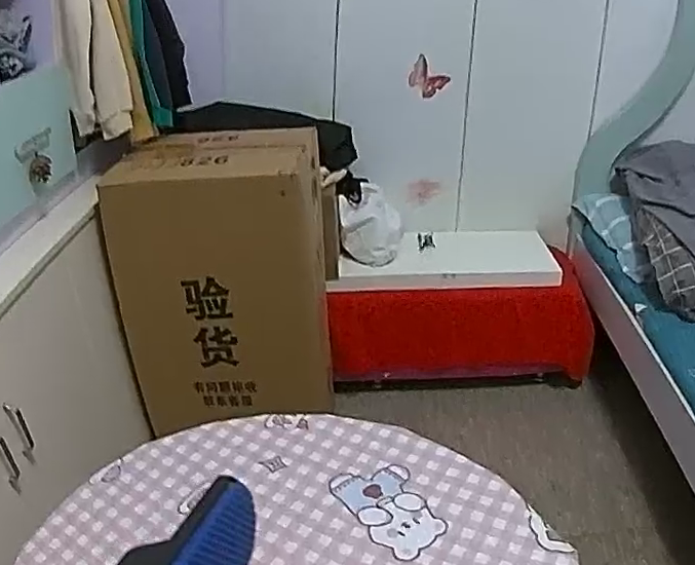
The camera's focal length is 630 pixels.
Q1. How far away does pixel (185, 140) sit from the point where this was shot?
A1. Pixel (185, 140) sits about 1.44 m away.

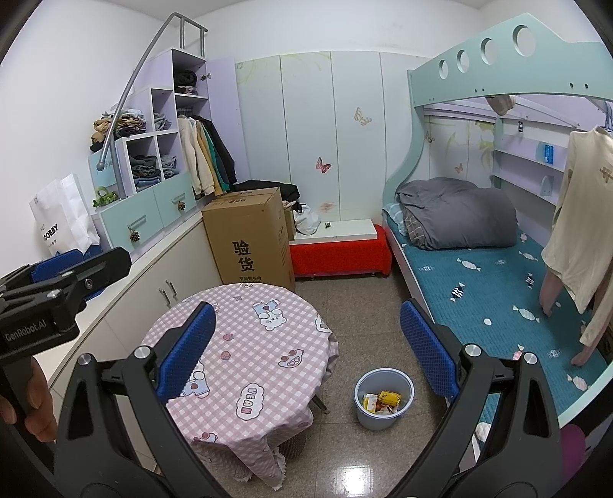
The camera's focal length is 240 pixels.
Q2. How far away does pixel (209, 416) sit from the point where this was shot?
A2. Pixel (209, 416) sits about 0.36 m away.

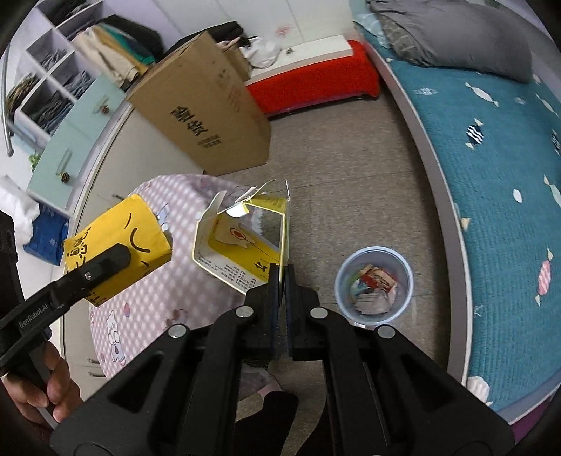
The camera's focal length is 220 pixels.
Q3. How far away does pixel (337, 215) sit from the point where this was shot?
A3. Pixel (337, 215) sits about 0.99 m away.

